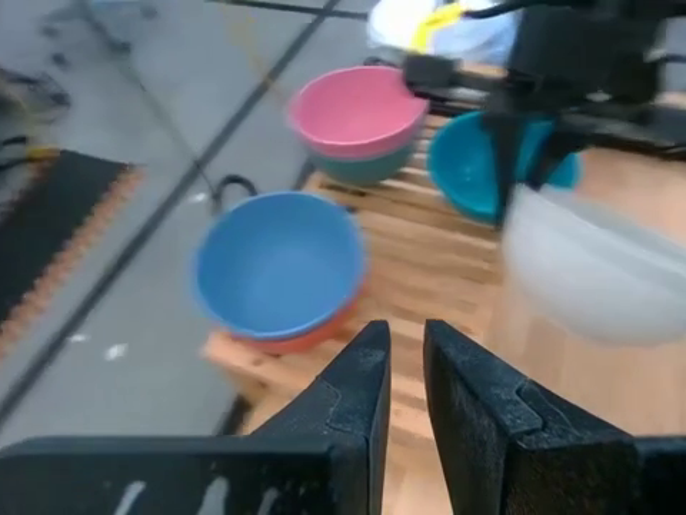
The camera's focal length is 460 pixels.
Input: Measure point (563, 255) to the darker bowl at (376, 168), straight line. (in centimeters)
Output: 27.3 cm
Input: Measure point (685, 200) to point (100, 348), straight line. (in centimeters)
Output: 176.1 cm
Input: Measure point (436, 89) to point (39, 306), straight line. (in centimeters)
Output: 198.9 cm
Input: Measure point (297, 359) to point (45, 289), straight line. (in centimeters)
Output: 183.1 cm
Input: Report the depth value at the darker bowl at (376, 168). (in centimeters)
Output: 49.3 cm
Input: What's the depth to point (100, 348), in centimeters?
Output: 168.5 cm
